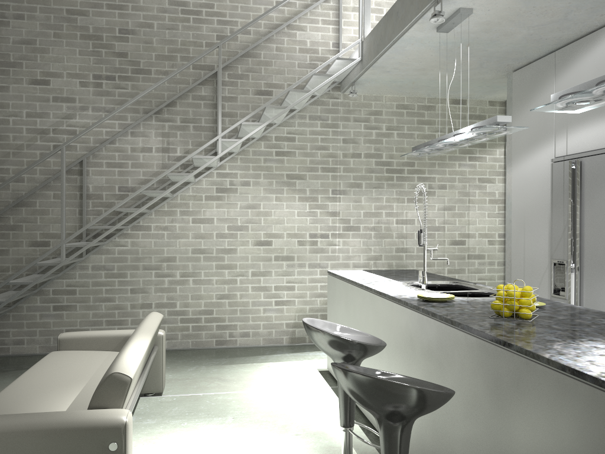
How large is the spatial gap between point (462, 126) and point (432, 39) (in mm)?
2297

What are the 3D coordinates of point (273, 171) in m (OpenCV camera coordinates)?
(-0.34, -0.65, 6.12)

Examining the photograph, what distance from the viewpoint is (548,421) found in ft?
5.83

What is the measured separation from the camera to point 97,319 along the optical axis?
228 inches

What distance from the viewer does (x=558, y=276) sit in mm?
4637

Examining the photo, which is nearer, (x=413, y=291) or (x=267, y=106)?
(x=413, y=291)

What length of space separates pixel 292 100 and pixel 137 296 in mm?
2767

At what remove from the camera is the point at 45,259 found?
5.69 meters

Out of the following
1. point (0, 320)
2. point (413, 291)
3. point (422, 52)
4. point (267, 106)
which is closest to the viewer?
point (413, 291)

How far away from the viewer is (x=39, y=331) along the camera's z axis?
5.69 metres

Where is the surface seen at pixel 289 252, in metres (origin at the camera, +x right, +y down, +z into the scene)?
(-0.15, 0.30, 6.16)

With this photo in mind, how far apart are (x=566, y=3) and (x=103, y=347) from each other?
4356 mm

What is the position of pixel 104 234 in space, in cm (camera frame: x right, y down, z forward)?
(-186, 7, 492)

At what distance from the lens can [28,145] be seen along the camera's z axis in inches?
223

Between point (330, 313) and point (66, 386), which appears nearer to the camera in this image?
point (66, 386)

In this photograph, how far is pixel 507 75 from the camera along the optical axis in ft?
17.8

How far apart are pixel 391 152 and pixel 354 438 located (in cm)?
376

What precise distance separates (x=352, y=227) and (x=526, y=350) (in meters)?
4.41

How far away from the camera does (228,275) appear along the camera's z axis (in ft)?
19.8

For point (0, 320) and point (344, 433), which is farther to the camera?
point (0, 320)

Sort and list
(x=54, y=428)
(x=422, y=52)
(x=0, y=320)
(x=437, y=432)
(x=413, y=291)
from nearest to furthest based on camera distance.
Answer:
(x=54, y=428), (x=437, y=432), (x=413, y=291), (x=422, y=52), (x=0, y=320)

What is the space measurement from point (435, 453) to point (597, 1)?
3232 mm

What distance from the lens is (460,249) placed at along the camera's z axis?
21.5ft
